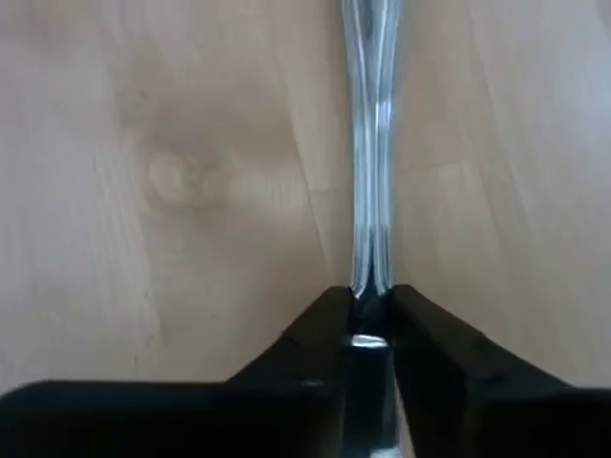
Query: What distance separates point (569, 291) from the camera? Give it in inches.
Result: 3.7 in
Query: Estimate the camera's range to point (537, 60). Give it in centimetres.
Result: 9.9 cm
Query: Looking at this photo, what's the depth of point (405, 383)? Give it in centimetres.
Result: 8.2 cm
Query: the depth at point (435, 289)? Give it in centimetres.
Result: 9.5 cm
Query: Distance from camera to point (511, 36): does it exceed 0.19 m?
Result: no
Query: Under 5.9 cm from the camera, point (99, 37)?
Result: no
